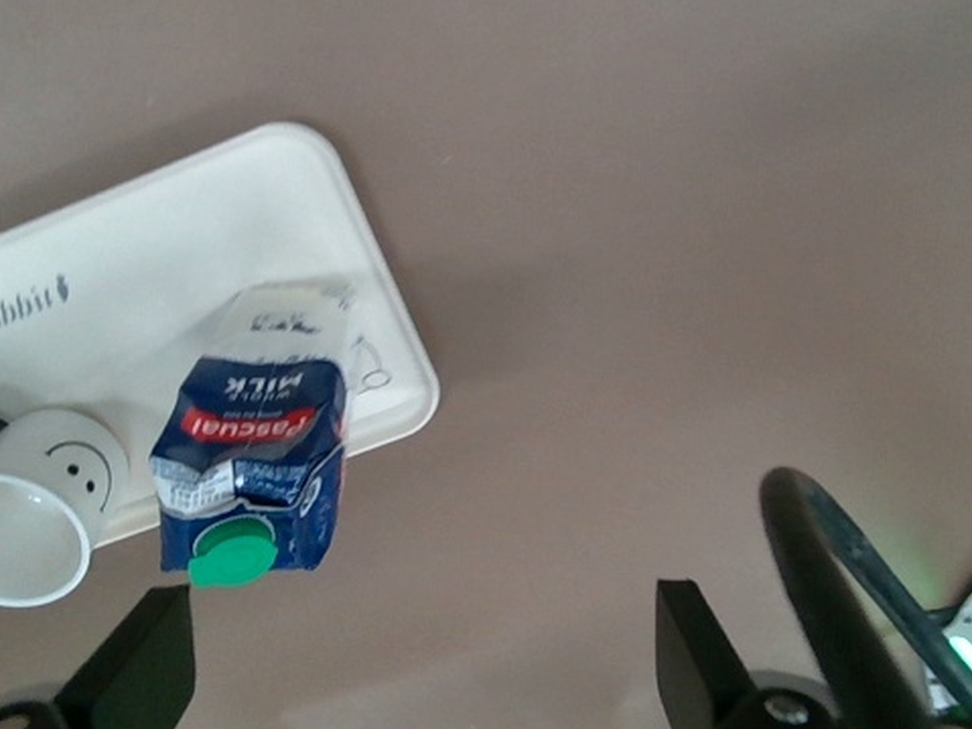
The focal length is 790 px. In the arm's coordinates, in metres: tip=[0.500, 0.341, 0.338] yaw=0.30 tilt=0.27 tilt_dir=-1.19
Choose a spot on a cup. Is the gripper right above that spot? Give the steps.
Cup: at (9, 528)
Going straight down, the gripper lands at: (438, 194)
Gap right in the picture ≈ -0.275 m
Gap up in the picture ≈ -0.196 m
Picture right, in the arm's axes = (cos(yaw), sin(yaw)) = (cos(0.30), sin(0.30)) = (0.955, 0.296)
Picture up, in the arm's axes = (-sin(yaw), cos(yaw)) = (-0.296, 0.955)
Move = gap right × picture right + gap up × picture up = -0.275 × (0.955, 0.296) + (-0.196) × (-0.296, 0.955) = (-0.205, -0.269) m
Target = tip + move = (0.500, 0.341) + (-0.205, -0.269) = (0.295, 0.072) m
Length of the move = √((-0.205)² + (-0.269)²) = 0.338 m
Lined up (within 0.02 m)? 0.338 ≥ 0.02, so no
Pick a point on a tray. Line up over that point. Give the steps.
Tray: at (86, 309)
Going straight down, the gripper lands at: (438, 194)
Gap right in the picture ≈ -0.222 m
Gap up in the picture ≈ -0.066 m
Picture right, in the arm's axes = (cos(yaw), sin(yaw)) = (cos(0.30), sin(0.30)) = (0.955, 0.296)
Picture up, in the arm's axes = (-sin(yaw), cos(yaw)) = (-0.296, 0.955)
Move = gap right × picture right + gap up × picture up = -0.222 × (0.955, 0.296) + (-0.066) × (-0.296, 0.955) = (-0.192, -0.129) m
Target = tip + move = (0.500, 0.341) + (-0.192, -0.129) = (0.308, 0.212) m
Length of the move = √((-0.192)² + (-0.129)²) = 0.231 m
Already lined up (within 0.02 m)? 0.231 ≥ 0.02, so no
